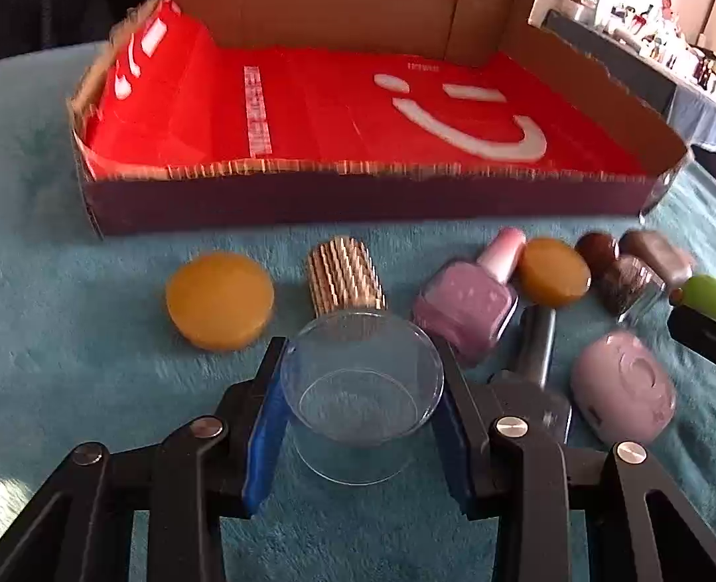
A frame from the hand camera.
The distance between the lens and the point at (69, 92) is 0.256m.
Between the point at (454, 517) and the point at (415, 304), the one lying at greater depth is the point at (415, 304).
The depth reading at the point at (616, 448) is 0.067m.
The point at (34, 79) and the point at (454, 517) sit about 0.470m from each other.
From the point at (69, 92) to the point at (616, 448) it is 0.406m.
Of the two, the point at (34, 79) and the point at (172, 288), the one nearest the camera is the point at (172, 288).
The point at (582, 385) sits 0.149m from the camera.
